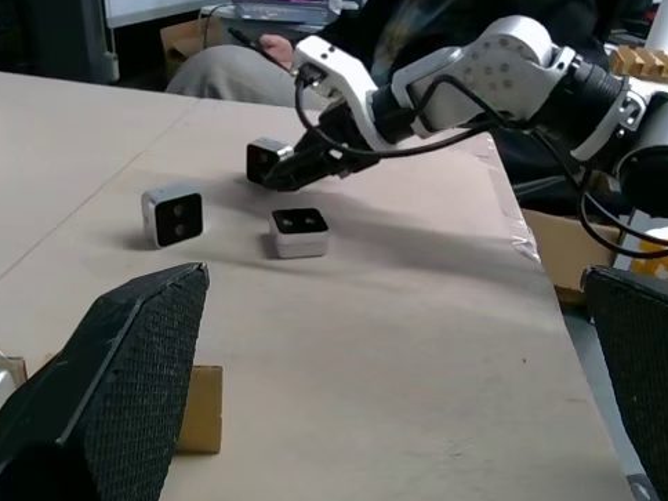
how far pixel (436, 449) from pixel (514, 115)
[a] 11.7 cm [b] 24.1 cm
[b]
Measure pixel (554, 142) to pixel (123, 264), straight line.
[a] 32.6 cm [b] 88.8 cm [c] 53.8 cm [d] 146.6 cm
[a]
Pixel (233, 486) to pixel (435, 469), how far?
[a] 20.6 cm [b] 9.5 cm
[b]
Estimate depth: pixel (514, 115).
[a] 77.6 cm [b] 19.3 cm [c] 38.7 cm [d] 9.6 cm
[c]
